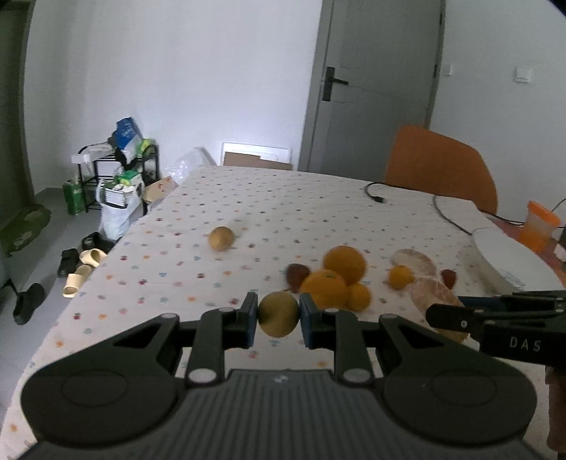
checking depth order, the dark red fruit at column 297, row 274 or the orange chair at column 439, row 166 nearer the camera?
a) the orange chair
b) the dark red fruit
b

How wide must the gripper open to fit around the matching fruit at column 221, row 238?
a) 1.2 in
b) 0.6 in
a

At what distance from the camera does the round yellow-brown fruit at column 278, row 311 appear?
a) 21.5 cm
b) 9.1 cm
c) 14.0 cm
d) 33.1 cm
c

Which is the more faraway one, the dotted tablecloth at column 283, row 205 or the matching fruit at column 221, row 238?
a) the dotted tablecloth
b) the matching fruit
a

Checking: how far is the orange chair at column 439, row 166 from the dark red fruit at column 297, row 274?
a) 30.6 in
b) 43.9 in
a

